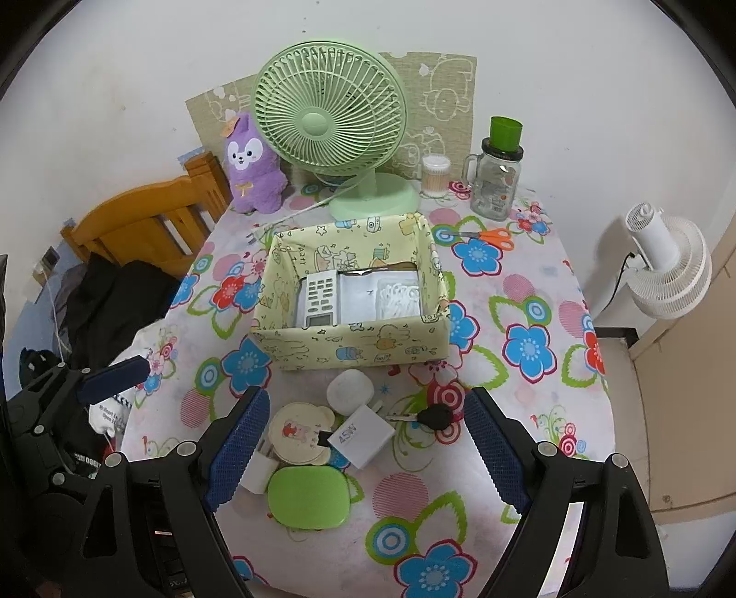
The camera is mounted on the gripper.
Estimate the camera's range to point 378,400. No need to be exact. Its depth is about 315 millimeters.
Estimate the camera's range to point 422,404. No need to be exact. Its depth is about 307 millimeters.
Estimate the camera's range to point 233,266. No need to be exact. Its depth is about 470 millimeters.
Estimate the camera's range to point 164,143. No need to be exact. Its depth is about 476 millimeters.
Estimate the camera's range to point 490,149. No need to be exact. Its depth is about 362 millimeters.
